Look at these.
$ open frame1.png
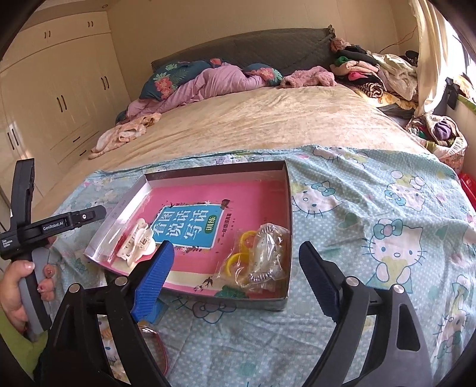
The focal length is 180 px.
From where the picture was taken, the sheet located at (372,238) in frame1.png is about 0.174 metres away.
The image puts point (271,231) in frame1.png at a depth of 0.186 metres.
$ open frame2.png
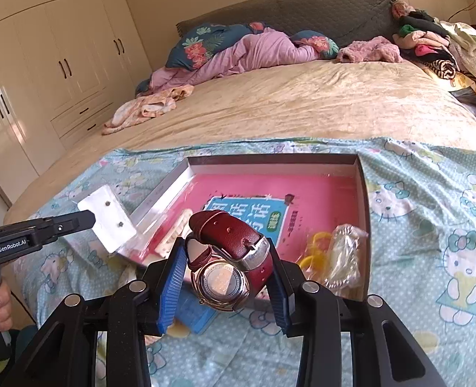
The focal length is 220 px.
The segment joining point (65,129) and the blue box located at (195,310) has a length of 2.346 metres.
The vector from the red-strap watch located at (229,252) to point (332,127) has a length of 0.447 metres.
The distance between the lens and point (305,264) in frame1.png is 0.100 metres.
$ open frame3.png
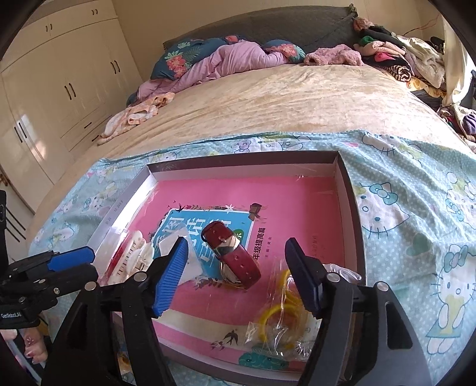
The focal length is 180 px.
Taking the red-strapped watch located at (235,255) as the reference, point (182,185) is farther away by 0.175 metres.
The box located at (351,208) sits 0.141 metres from the camera.
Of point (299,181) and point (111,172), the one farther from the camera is point (111,172).
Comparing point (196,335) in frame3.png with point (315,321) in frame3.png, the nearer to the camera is point (315,321) in frame3.png.
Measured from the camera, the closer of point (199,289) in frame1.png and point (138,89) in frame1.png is point (199,289) in frame1.png.
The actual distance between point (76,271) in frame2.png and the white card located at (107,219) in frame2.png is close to 0.181 metres.
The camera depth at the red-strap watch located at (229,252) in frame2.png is 0.097 metres.
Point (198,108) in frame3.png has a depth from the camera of 0.612 metres.
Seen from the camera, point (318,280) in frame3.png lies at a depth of 0.070 metres.
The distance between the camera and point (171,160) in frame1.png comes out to 0.469 metres.
